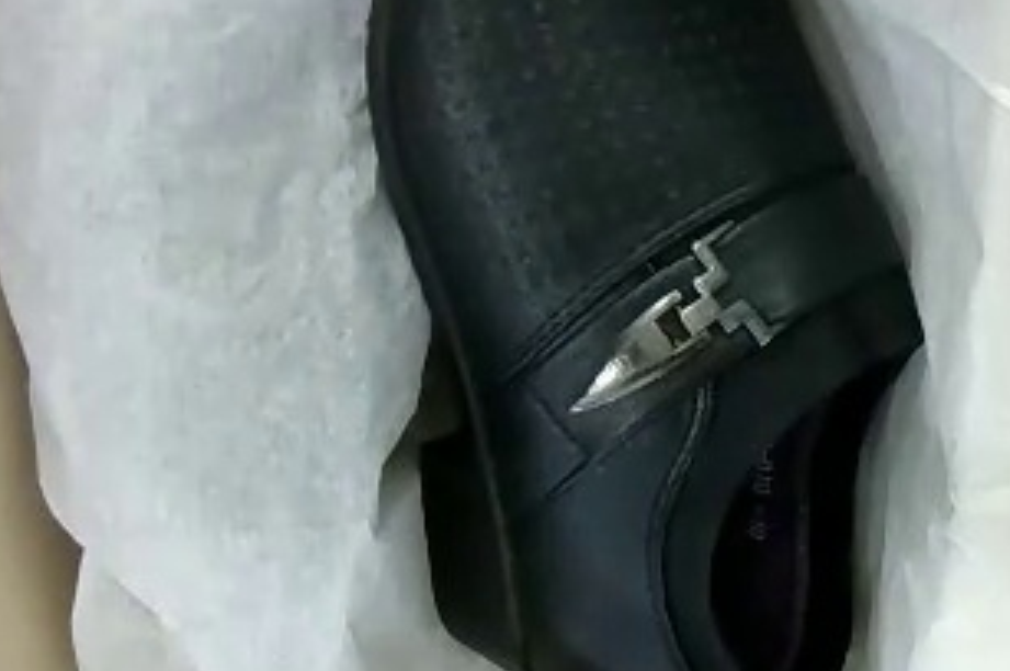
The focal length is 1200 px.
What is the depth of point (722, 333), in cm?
24.0
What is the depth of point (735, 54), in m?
0.236
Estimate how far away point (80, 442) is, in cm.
23.8
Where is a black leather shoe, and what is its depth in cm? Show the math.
Pixel: (656, 254)
Endpoints: (397, 205), (844, 147)
Size in pixels = √((844 − 397)² + (205 − 147)²) = 451 px
Actual size ≈ 9.3 cm
Depth = focal length × actual size / size in pixels = 1200 × 9.3 / 451 = 24.7 cm
